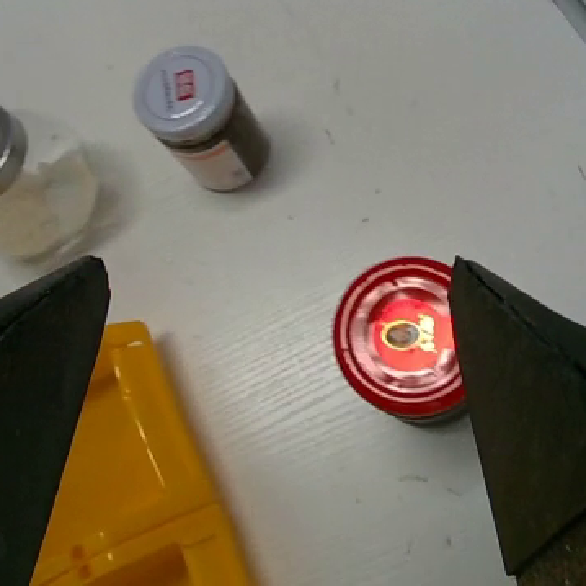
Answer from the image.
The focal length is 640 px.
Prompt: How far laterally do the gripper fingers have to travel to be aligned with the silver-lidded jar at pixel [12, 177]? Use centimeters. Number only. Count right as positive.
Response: -17.6

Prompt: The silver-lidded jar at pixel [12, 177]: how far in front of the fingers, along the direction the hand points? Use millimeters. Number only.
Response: 179

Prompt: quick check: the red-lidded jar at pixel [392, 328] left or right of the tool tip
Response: right

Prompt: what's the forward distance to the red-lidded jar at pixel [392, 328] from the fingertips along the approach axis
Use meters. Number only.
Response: 0.047

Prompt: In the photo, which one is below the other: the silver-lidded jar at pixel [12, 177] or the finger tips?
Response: the finger tips

